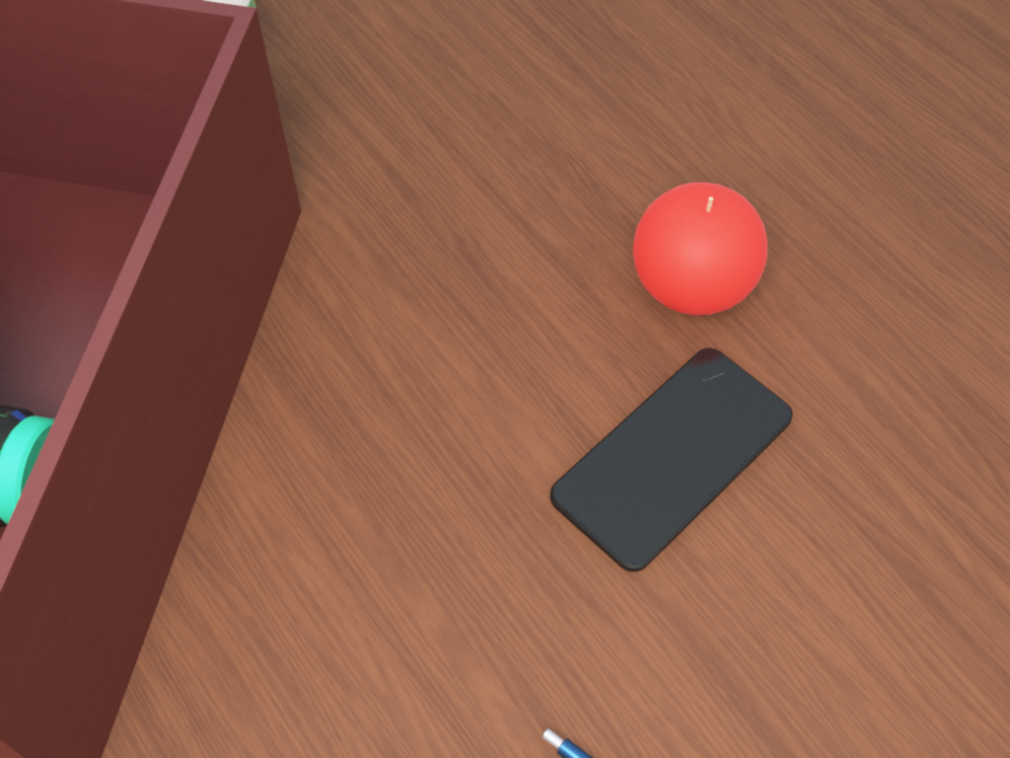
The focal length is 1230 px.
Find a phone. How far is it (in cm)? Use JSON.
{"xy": [670, 459], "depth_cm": 69.6}
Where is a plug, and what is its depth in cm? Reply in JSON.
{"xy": [564, 746], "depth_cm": 61.1}
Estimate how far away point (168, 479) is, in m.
0.643
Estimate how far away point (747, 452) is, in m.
0.698
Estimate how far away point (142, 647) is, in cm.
64.7
